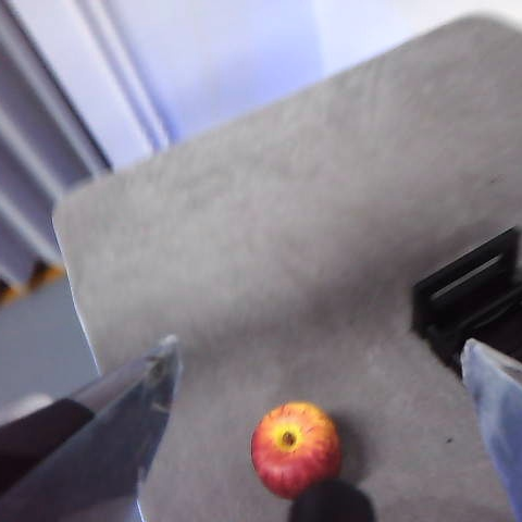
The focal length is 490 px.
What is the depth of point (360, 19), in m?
1.078
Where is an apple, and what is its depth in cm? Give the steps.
Pixel: (295, 446)
Endpoints: (254, 468), (335, 427)
Size in pixels = sqrt((335 - 254)**2 + (468 - 427)**2) = 91 px
Real size ~ 6.8 cm
Depth = focal length * real size / size in pixels = 490 * 6.8 / 91 = 36.6 cm
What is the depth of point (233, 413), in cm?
46.0
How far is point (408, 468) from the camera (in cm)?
41.1
